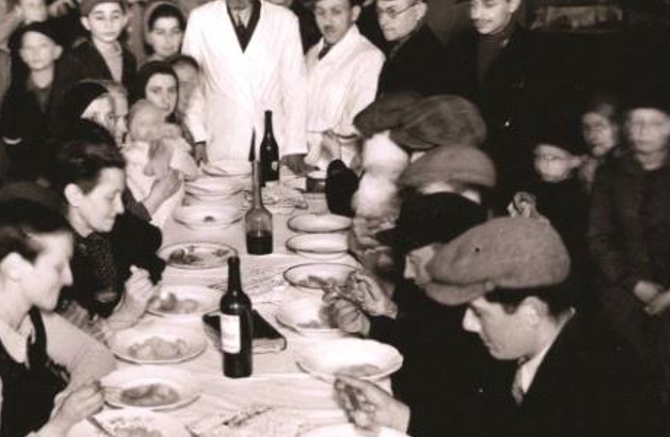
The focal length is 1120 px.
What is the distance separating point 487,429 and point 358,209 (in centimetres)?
156

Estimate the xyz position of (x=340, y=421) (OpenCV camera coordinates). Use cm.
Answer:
(1, 48, 267)

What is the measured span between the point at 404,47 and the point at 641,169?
153 cm

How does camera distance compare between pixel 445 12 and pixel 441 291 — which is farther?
pixel 445 12

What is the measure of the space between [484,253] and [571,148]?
2.54 m

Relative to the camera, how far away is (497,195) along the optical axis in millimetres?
5035

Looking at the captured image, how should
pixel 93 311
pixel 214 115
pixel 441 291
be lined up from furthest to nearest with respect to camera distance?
pixel 214 115, pixel 93 311, pixel 441 291

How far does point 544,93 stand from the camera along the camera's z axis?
16.5ft

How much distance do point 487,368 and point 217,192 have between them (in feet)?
7.32

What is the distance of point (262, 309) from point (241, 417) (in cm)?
84

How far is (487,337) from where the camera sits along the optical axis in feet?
8.15

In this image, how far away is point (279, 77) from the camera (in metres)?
6.45

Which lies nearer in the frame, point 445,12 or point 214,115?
point 214,115

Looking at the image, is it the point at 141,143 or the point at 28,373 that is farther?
the point at 141,143

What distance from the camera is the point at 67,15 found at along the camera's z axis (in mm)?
6992

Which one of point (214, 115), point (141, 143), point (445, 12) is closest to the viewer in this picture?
point (141, 143)

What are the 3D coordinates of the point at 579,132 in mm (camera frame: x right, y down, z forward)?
(1028, -363, 4866)

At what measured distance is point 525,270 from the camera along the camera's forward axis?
7.79ft

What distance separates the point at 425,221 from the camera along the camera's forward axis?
351cm

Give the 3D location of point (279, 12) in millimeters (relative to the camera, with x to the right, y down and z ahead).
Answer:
(-317, -1183, 6431)

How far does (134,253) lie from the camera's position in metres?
3.93

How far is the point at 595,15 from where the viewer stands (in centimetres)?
981

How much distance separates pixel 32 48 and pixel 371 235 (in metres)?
2.40
